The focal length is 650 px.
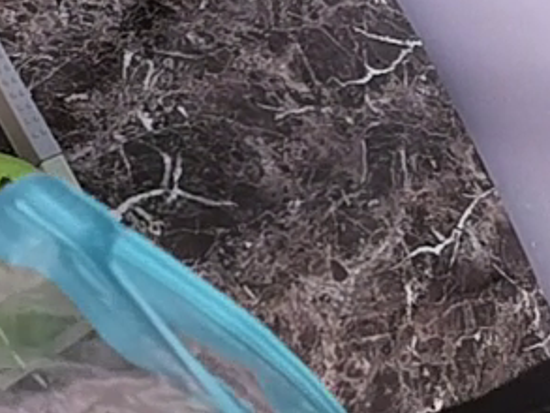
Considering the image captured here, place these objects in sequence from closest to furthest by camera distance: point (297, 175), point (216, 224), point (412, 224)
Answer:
point (216, 224) < point (297, 175) < point (412, 224)

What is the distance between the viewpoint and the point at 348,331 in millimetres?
433

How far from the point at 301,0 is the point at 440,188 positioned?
0.692 ft

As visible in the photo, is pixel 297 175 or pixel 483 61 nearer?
pixel 297 175

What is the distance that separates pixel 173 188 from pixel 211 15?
0.506 feet

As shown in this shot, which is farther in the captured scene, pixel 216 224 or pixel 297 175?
pixel 297 175

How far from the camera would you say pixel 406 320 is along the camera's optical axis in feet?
1.577

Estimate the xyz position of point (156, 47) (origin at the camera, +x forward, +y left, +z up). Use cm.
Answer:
(41.6, 7.8, 10.6)

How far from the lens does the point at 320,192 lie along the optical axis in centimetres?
47.0

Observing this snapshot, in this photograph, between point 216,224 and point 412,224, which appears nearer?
point 216,224

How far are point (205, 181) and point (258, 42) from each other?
0.472 feet

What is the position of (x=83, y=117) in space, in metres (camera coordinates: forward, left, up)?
(0.359, 0.110, 0.052)

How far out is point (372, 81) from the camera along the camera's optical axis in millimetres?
574

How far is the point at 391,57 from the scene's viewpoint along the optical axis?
2.023 ft

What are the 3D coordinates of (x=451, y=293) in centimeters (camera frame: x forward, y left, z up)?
(53.2, -15.1, -7.4)

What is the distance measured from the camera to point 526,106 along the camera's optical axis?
687mm

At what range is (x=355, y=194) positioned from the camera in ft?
1.625

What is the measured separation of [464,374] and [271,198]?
0.742 ft

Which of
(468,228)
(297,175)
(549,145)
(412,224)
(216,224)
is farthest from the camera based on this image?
(549,145)

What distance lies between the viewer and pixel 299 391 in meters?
0.117

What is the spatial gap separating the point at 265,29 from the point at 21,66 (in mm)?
218

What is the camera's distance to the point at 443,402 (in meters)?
0.474

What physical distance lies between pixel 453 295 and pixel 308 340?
0.181 metres
